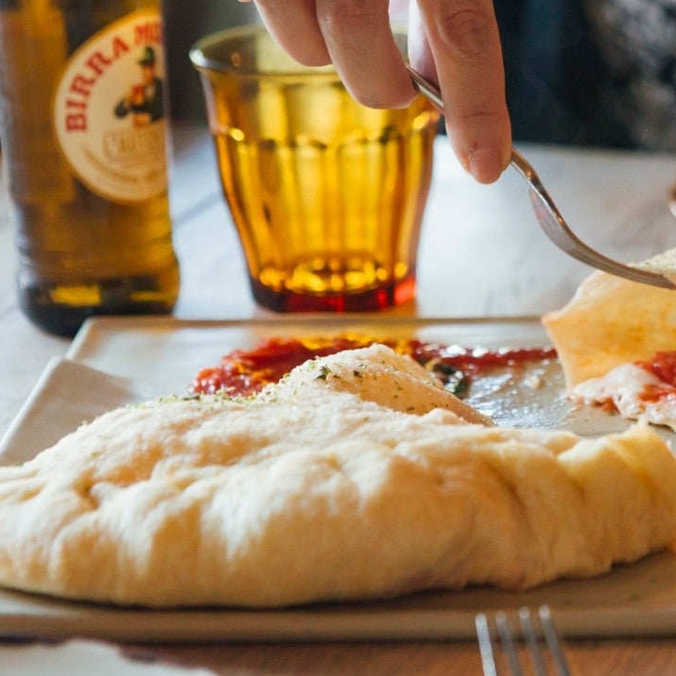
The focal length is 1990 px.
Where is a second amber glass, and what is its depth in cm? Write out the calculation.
Position in the image: (316, 177)
Opposite edges: (227, 31), (390, 304)
Apparent span = sqrt((390 - 227)^2 + (304 - 31)^2) = 318 px
Real span: about 10.6 cm
Distance from the camera = focal length * real span / apparent span = 1990 * 10.6 / 318 = 66.3 cm
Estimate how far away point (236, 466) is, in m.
0.479
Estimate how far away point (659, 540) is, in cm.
49.2
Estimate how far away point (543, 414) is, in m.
0.595
